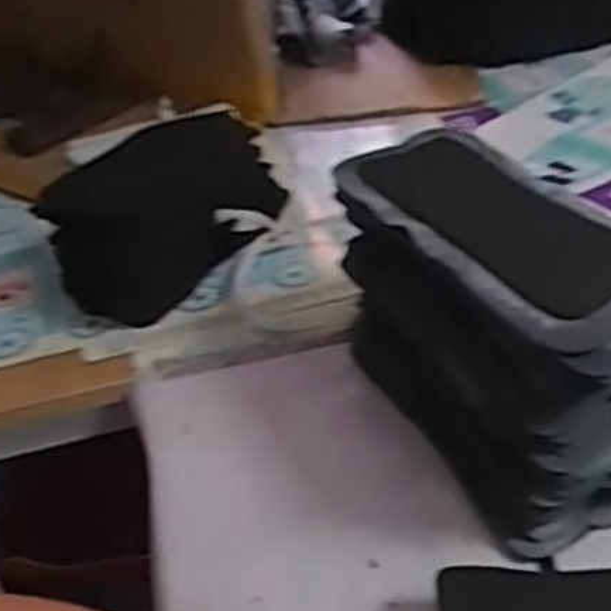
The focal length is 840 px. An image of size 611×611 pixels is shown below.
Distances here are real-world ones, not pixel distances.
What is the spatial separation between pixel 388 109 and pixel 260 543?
609mm

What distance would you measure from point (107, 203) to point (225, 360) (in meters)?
0.160

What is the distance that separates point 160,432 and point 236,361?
0.086m

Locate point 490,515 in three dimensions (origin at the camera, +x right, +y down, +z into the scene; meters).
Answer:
(0.103, 0.118, 0.454)

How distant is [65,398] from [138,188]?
6.78 inches

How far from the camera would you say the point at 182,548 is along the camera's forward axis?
1.505 feet

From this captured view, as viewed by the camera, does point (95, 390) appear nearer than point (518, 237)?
No

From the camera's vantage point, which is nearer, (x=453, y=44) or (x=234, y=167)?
(x=234, y=167)

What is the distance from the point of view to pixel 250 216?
679mm

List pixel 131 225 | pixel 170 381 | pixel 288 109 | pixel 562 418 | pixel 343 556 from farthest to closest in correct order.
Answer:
pixel 288 109 → pixel 131 225 → pixel 170 381 → pixel 343 556 → pixel 562 418

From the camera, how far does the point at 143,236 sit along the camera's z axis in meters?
0.663

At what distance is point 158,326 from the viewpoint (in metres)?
0.661

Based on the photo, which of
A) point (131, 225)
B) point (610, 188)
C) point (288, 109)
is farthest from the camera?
point (288, 109)

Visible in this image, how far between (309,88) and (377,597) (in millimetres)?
712

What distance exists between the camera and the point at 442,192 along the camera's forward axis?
1.612 feet

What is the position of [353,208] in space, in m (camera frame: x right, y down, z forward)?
(0.030, -0.059, 0.523)

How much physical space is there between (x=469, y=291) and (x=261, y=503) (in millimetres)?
180

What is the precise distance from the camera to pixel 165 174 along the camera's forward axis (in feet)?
2.212

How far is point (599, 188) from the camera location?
72.7 centimetres

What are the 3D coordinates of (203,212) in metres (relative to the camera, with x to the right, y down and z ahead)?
(-0.079, -0.072, 0.677)

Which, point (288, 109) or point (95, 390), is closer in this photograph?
point (95, 390)

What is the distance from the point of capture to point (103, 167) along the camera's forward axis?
71.0cm

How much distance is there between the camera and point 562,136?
82.6 cm
